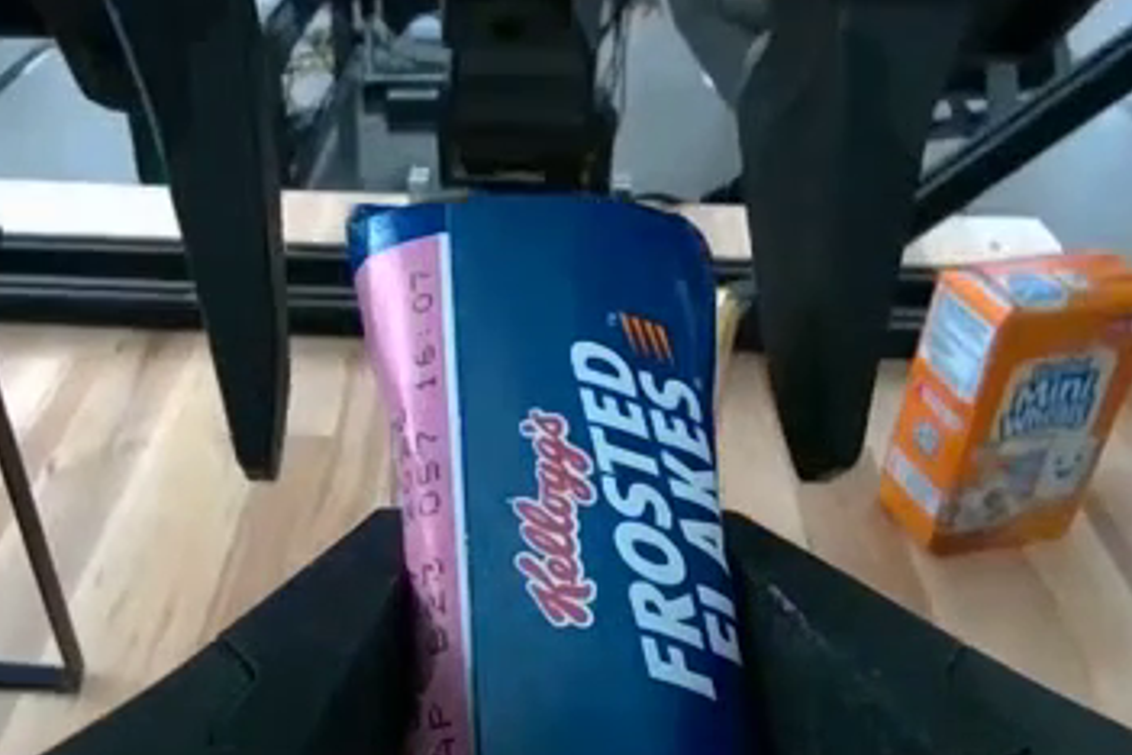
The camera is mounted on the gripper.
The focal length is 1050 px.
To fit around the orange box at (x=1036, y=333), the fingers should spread 85 millimeters.
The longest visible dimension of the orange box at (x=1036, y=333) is 133 millimeters.
